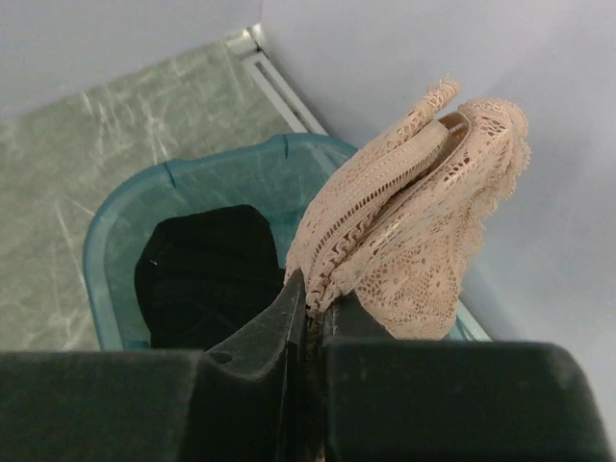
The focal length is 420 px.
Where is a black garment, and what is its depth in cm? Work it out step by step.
Location: (204, 279)
Edge pixels: (137, 298), (276, 259)
Span in the image = sqrt((276 - 137)^2 + (298 - 259)^2) = 144 px
True span ≈ 11.3 cm
Distance from the camera = focal length * true span / span in the image = 420 * 11.3 / 144 = 33.0 cm
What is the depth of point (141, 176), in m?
0.322
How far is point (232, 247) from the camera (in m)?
0.347
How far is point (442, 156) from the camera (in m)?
0.118
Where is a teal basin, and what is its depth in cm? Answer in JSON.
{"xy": [108, 241], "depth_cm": 30.0}
